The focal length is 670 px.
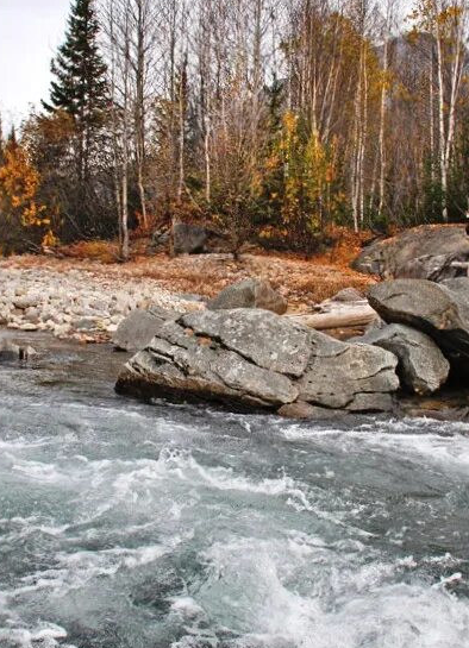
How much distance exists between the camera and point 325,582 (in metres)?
3.73

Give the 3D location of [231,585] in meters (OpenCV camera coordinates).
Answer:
(-0.02, 1.48, 3.67)

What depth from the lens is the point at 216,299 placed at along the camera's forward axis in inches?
531

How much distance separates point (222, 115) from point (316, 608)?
23.2 metres

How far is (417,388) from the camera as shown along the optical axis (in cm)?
825

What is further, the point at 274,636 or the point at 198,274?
the point at 198,274

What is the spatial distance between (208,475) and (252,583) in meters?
1.94

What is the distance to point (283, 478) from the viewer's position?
18.3ft

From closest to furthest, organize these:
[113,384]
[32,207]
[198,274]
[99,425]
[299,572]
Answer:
1. [299,572]
2. [99,425]
3. [113,384]
4. [198,274]
5. [32,207]

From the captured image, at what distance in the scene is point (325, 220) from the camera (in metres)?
27.4

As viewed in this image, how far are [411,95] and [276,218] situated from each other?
36.6 ft

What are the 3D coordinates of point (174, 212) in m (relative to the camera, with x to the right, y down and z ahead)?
(-2.48, -4.55, 28.02)

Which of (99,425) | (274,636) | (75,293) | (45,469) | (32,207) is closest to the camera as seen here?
(274,636)

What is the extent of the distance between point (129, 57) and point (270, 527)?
25.9m

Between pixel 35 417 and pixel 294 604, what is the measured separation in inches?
177

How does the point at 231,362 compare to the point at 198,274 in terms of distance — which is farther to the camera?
the point at 198,274

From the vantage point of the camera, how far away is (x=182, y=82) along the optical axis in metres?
31.4

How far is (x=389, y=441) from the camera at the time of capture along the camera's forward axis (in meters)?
6.77

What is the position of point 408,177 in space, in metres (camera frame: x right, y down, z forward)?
(9.02, -7.49, 35.35)

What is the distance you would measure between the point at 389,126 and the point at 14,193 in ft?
71.5

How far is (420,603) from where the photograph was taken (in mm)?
3486

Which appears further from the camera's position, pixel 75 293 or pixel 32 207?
pixel 32 207

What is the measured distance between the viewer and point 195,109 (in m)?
35.1
